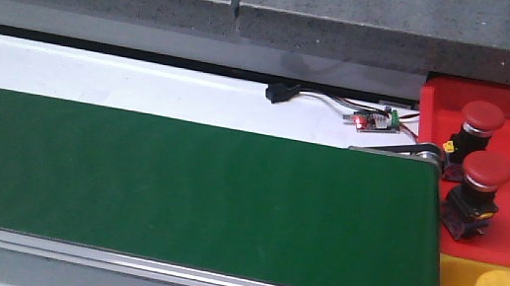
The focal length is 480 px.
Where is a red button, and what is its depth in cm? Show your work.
Position in the image: (482, 115)
Endpoints: (463, 107), (503, 123)
Size in pixels = √((503 - 463)² + (123 - 107)²) = 43 px
Real size ≈ 3.7 cm
Distance = focal length × real size / size in pixels = 480 × 3.7 / 43 = 41.3 cm
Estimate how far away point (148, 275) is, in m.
0.330
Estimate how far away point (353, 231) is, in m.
0.349
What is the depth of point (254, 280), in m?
0.317
